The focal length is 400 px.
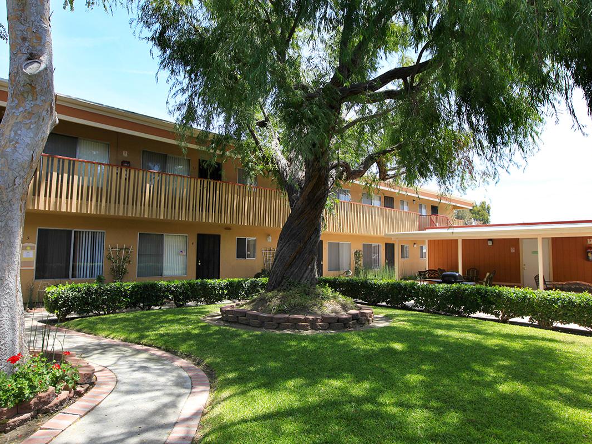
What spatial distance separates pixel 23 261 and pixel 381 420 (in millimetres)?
11936

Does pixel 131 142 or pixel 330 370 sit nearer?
pixel 330 370

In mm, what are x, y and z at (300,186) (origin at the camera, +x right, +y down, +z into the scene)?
(137, -983, 11243)

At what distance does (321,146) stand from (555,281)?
16.4 meters

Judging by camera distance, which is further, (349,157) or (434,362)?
(349,157)

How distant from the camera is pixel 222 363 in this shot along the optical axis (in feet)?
19.3

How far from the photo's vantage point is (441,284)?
12.2 meters

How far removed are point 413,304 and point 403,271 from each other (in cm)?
1411

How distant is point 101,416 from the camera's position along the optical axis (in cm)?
411

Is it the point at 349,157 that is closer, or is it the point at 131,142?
the point at 349,157

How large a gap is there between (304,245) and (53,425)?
23.4 feet

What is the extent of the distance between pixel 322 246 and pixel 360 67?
43.5ft

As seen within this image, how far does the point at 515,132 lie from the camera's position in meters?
8.46

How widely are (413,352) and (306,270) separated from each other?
14.4 ft

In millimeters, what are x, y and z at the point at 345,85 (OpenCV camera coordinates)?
(1020, -2788, 8257)

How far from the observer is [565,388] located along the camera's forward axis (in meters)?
4.81

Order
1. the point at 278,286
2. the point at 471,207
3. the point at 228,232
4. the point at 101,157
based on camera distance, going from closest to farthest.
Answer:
the point at 278,286
the point at 101,157
the point at 228,232
the point at 471,207

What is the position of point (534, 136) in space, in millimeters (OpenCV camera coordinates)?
(5405, -1935, 9191)

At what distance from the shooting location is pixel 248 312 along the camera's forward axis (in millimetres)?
8884

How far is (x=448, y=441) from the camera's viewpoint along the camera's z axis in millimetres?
3491

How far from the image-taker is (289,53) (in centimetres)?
950

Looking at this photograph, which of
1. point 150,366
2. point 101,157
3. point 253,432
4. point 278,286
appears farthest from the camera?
point 101,157

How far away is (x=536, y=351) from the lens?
21.7 ft
